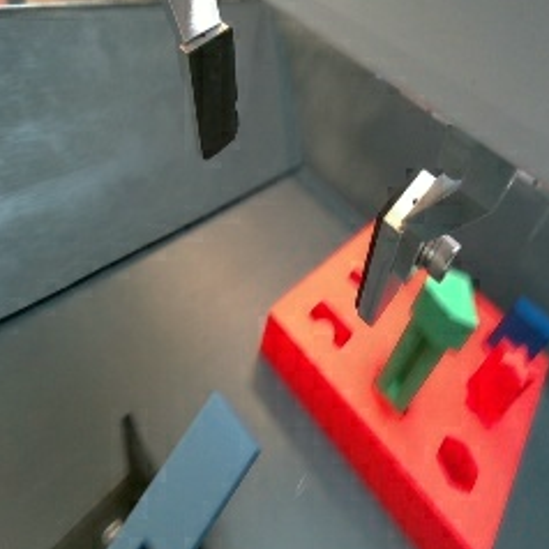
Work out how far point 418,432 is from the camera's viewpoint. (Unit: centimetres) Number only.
31.5

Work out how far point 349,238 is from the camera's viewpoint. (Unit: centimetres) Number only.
53.2

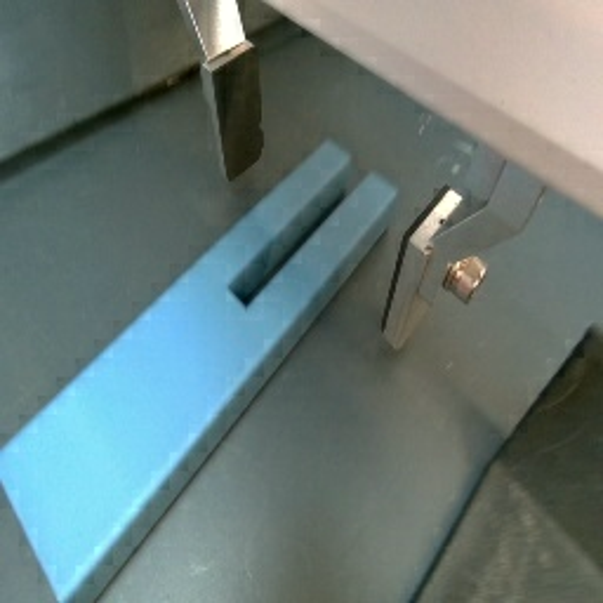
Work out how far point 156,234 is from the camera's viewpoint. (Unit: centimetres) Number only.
16.0

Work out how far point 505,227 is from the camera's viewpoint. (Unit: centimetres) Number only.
9.2

